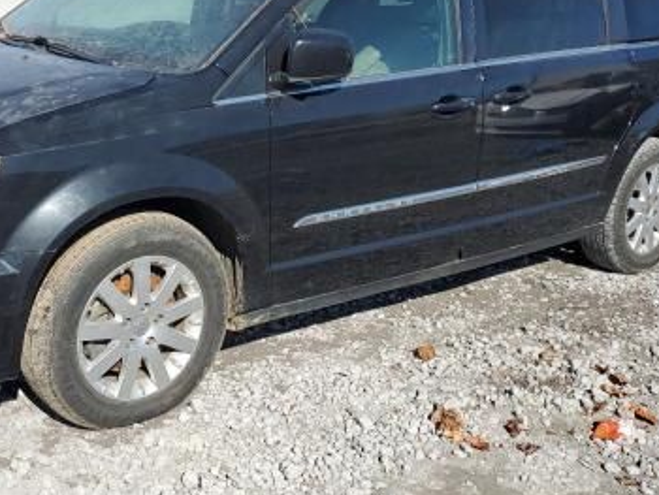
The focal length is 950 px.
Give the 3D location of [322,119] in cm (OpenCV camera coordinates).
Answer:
(-3, -52, 385)

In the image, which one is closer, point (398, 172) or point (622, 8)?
point (398, 172)

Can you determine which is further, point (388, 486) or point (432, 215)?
point (432, 215)

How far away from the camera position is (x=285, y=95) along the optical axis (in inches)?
147

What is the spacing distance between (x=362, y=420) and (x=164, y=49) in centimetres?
169

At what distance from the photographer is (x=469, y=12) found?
14.5 ft

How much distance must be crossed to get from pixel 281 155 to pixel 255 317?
69 centimetres

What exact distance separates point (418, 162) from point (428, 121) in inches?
7.4

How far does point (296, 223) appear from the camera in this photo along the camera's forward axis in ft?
12.7

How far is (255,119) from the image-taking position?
365 centimetres

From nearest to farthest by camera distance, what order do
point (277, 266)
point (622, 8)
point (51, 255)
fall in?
1. point (51, 255)
2. point (277, 266)
3. point (622, 8)

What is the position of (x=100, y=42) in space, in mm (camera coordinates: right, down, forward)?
(-982, -883, 3959)

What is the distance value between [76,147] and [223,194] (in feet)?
2.03

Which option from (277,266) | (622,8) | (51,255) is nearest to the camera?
(51,255)

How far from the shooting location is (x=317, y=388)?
4050 mm

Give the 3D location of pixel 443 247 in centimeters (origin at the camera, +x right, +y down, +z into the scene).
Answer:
(53, 0, 452)

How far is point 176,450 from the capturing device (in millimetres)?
3509

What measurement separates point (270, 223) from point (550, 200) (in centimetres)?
185

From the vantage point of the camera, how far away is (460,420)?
3.93 m

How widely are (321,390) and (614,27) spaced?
2645 mm

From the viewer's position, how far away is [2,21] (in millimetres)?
4558

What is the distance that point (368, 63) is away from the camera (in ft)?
13.3
